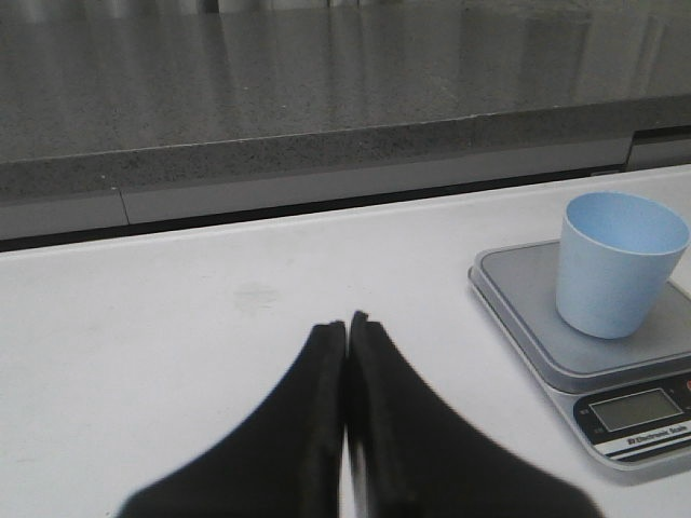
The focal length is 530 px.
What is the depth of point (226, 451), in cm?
6.9
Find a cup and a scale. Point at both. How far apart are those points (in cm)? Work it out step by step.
Cup: pixel (622, 286), depth ≈ 33.4 cm
Scale: pixel (620, 391), depth ≈ 35.1 cm
Difference in the image plane ≈ 7.1 cm
Depth difference = 35.1 - 33.4 = 1.7 cm
Total distance = sqrt(difference in the image plane^2 + depth difference^2) = sqrt(7.1^2 + 1.7^2) = 7.3 cm
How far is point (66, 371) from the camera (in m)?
0.405
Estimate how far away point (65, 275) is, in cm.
50.6
